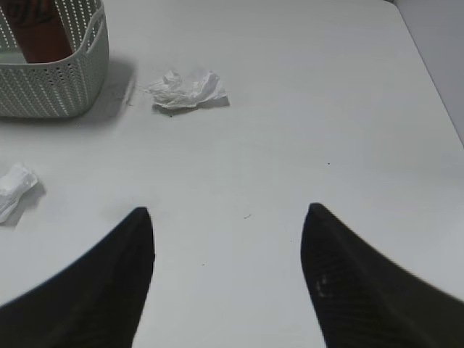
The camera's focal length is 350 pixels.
(1) Sideways and up-down adjustment to point the claw at the cola located at [40, 28], in cm? Digits only. Count right and down as positive.
Solution: [-19.4, -4.4]
